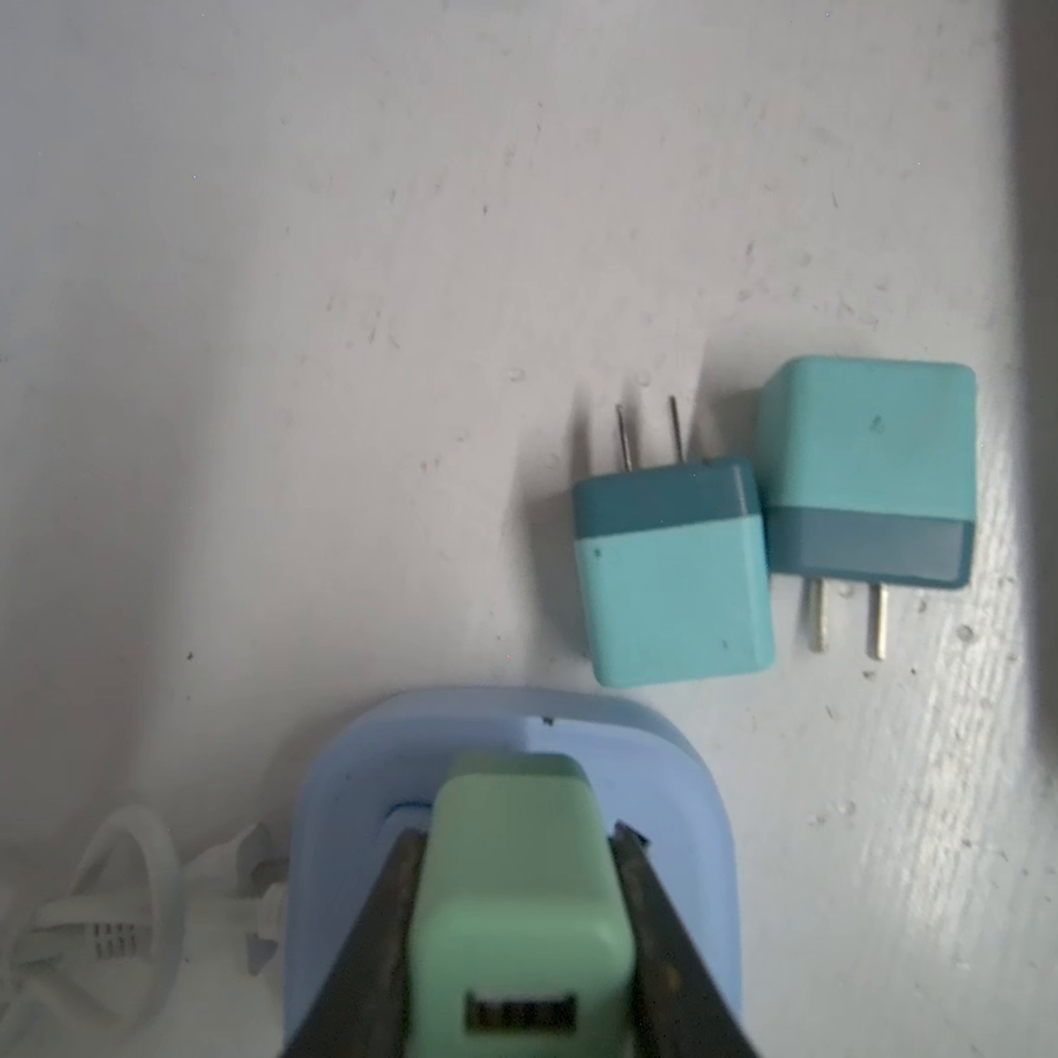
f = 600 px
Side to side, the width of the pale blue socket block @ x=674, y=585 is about 39 mm.
